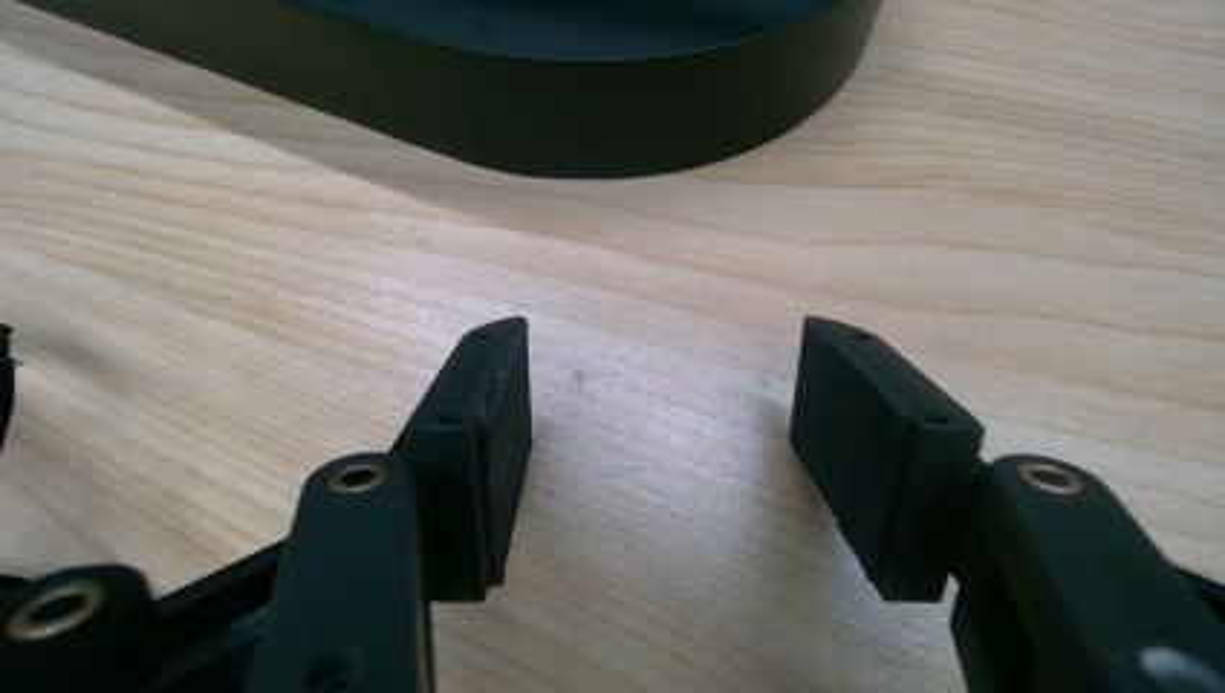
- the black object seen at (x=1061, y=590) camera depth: 5.4 cm.
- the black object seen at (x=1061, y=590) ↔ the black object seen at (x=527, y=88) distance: 11.0 cm.
